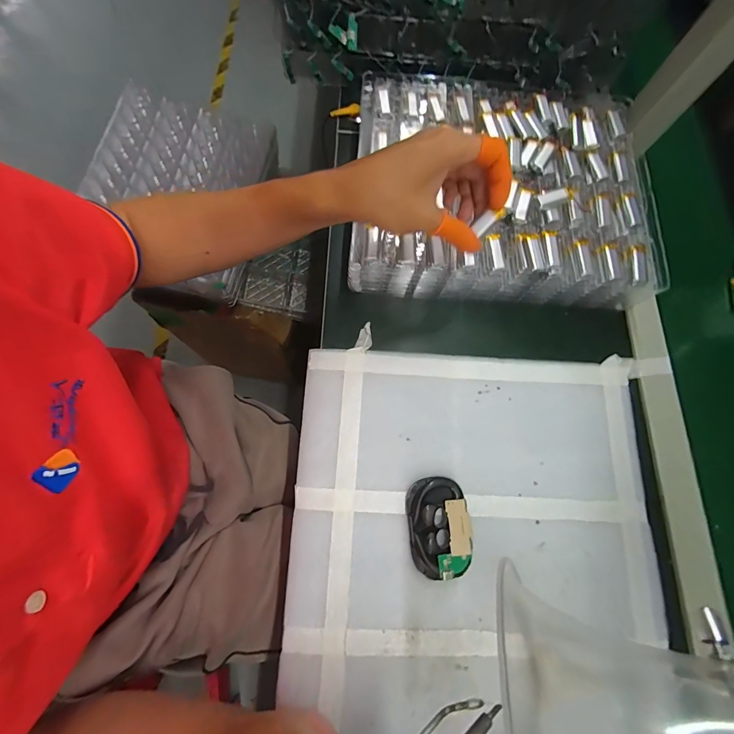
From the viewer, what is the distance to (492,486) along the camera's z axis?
0.332m

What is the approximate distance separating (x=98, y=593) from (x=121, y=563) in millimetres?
29

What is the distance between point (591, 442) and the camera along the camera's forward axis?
34.5cm

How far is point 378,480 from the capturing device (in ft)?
1.071

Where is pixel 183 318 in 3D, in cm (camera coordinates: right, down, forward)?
(-35.6, -9.4, 66.7)

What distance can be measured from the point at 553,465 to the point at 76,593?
1.328 feet

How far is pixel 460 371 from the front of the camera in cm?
35.9

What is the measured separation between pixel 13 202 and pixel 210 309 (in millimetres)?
465

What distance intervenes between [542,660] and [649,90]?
23.11 inches

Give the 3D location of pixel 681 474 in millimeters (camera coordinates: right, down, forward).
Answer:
(318, 109, 348)

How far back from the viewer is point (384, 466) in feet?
1.087

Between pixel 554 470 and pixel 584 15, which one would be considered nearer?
pixel 554 470

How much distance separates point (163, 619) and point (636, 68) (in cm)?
84.6

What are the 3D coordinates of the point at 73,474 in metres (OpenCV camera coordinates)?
(-0.197, 0.072, 0.232)

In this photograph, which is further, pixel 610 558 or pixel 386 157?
pixel 610 558

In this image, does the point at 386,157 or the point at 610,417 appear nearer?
the point at 386,157

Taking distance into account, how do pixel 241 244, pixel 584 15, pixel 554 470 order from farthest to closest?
pixel 584 15 > pixel 554 470 > pixel 241 244

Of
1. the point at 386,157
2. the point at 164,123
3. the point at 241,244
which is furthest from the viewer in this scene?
the point at 164,123

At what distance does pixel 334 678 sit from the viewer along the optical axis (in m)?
0.282

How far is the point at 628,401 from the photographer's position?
1.193 feet

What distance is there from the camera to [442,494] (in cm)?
32.1

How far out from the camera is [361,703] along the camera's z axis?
0.277 meters

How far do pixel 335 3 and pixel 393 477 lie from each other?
0.544 meters
